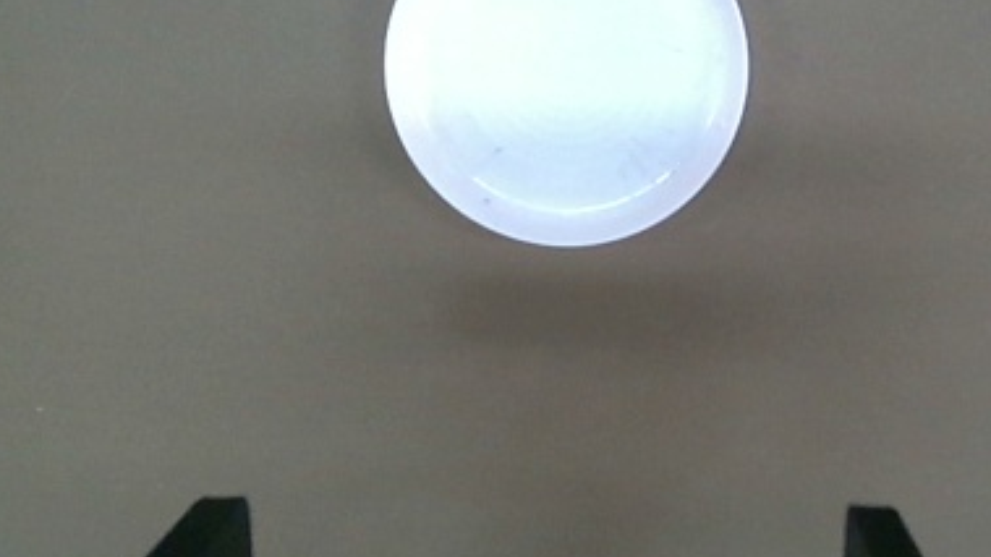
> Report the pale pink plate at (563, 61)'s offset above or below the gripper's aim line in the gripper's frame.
0.069 meters up
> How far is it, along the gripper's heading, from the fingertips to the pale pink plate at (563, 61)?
0.365 meters
